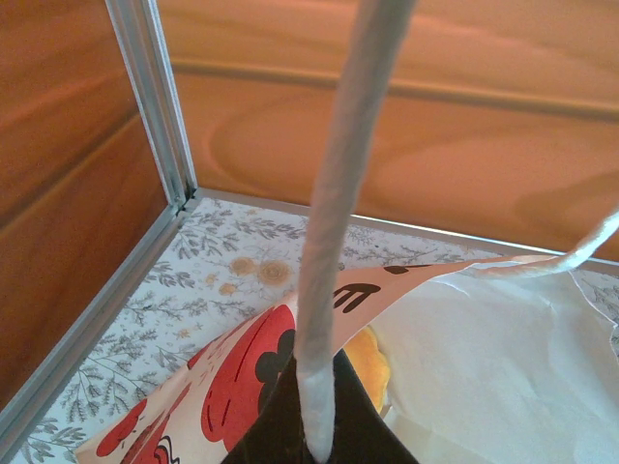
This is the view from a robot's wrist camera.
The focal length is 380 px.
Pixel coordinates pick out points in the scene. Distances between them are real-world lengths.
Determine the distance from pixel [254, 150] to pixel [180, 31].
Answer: Roughly 17.4 centimetres.
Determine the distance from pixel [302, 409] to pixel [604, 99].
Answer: Roughly 48.2 centimetres.
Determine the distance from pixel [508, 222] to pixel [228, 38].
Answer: Roughly 43.6 centimetres.
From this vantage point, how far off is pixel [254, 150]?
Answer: Roughly 54.5 centimetres.
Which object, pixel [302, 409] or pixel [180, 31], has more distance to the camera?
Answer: Pixel [180, 31].
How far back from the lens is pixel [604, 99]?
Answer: Roughly 39.2 centimetres.
